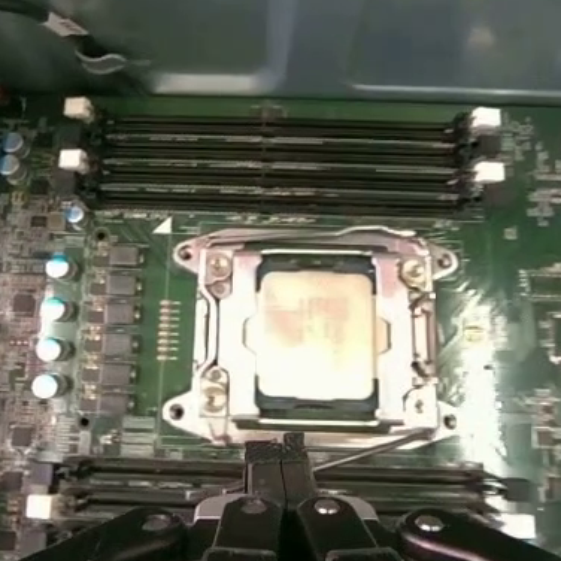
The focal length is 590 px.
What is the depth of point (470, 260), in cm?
21.6
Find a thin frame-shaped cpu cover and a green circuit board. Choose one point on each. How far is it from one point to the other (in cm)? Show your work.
Thin frame-shaped cpu cover: pixel (223, 411), depth ~ 20.0 cm
Green circuit board: pixel (558, 309), depth ~ 21.1 cm
Gap in the image plane ~ 12.5 cm
Depth gap = 21.1 - 20.0 = 1.1 cm
Total distance = sqrt(gap in the image plane**2 + depth gap**2) = sqrt(12.5**2 + 1.1**2) = 12.5 cm
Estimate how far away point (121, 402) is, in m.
0.199
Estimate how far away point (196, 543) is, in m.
0.104
